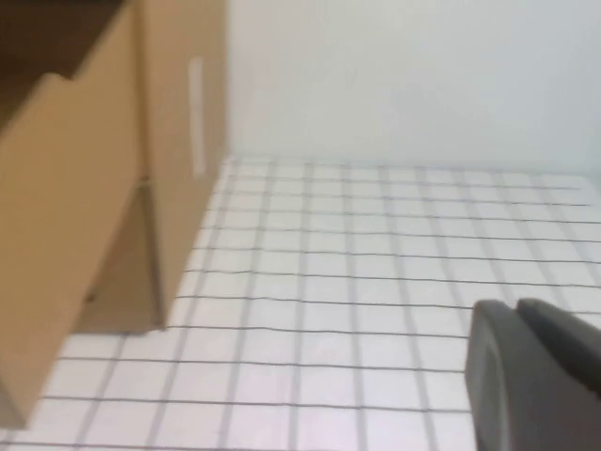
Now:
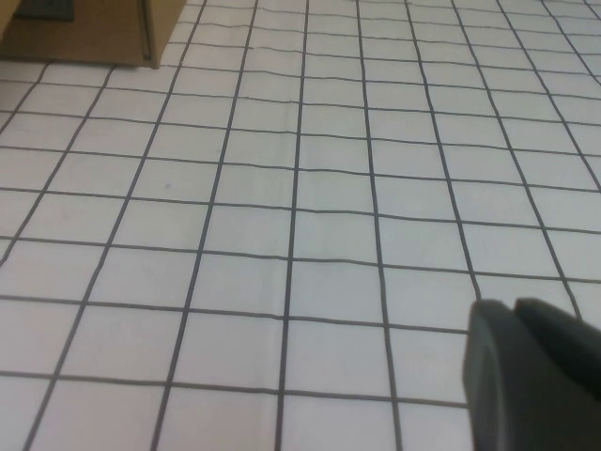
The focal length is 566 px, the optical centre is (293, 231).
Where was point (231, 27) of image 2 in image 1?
[233, 274]
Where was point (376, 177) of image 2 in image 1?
out of view
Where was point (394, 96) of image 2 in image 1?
[382, 352]
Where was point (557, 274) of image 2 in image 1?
out of view
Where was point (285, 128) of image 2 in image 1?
[282, 399]
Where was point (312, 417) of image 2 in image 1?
out of view
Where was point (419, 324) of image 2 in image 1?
out of view
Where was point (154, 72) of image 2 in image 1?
[163, 335]
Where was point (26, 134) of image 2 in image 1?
[45, 422]
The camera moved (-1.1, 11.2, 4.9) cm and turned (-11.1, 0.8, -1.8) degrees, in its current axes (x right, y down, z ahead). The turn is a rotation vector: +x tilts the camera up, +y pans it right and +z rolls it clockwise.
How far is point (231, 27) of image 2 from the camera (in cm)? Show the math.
Match in image 1: (233, 274)
Lens distortion: small
Without the rotation = (233, 274) rotated by (11.1, -0.8, 1.8) degrees = (225, 162)
Shift in y = 162 - 27 = 135 px
Pixels from centre = 162 - 231 = -69 px
Depth = (focal length · move down - pixels from centre · move ahead) / shift = (566 · 11.2 - (-69) · 4.9) / 135 = (6339.2 - (-338.1)) / 135 = 6677.3 / 135 = 49.5 cm
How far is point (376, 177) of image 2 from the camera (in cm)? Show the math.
Match in image 1: out of view, so can't triangulate
Depth ≈ 35.5 cm
